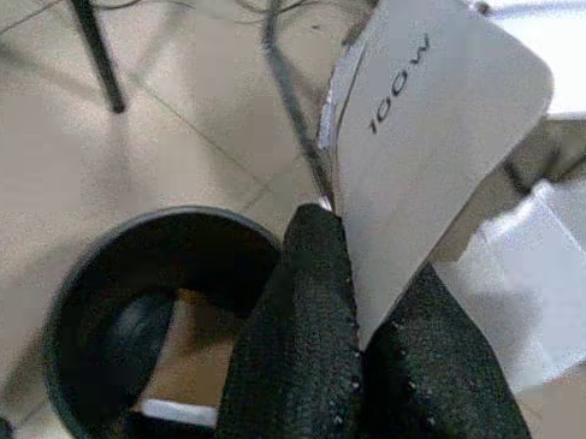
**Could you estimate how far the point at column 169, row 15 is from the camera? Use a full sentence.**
The range from the camera to the point at column 169, row 15 is 896 millimetres.

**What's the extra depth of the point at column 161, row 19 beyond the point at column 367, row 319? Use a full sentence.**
The distance from the camera to the point at column 161, row 19 exceeds that to the point at column 367, row 319 by 823 millimetres.

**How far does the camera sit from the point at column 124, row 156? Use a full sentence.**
Looking through the camera, the point at column 124, row 156 is about 790 millimetres away.

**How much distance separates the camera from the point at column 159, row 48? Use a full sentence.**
In camera coordinates, the point at column 159, row 48 has a depth of 869 millimetres.

